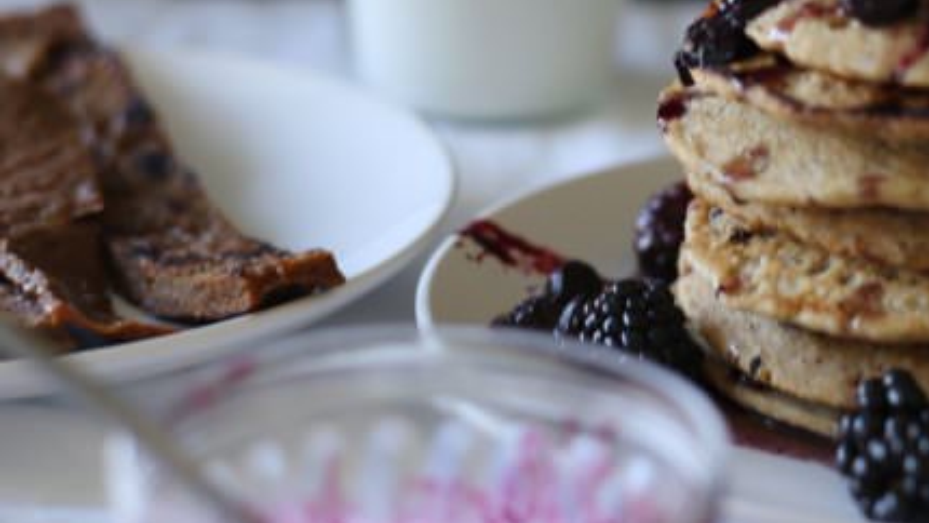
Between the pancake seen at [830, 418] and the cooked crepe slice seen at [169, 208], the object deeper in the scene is the cooked crepe slice.
